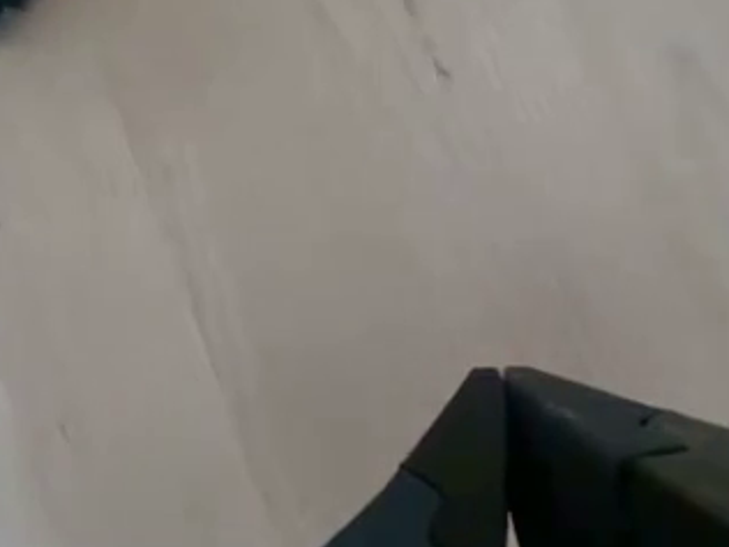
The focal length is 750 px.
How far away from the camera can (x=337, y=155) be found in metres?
0.15

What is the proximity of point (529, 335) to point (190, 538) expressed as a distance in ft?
0.27

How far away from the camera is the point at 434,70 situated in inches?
5.78

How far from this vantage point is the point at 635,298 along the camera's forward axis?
0.14m

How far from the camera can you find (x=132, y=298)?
0.16m

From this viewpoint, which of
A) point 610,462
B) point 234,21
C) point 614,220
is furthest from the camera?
point 234,21

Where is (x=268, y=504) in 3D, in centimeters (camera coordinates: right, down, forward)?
(-1.9, 4.7, 15.5)

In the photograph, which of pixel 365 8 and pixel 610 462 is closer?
pixel 610 462

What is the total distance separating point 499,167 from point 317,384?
5.6 centimetres

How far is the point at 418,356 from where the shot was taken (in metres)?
0.15

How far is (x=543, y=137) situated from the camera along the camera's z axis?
14.1 centimetres

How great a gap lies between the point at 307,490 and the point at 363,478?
12 millimetres

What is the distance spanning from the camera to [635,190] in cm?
13.6

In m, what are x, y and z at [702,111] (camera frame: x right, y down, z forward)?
(0.063, -0.030, 0.132)

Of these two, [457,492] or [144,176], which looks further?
[144,176]

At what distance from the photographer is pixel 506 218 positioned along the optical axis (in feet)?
0.47

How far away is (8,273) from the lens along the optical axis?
172 millimetres

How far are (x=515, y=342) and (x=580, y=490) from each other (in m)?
0.07

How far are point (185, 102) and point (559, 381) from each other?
102 mm

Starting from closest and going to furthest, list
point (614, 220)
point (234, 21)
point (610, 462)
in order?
1. point (610, 462)
2. point (614, 220)
3. point (234, 21)

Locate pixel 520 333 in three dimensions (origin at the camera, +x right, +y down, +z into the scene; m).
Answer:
(0.030, 0.011, 0.141)

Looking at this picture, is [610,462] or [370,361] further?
[370,361]

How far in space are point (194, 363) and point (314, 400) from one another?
0.03m
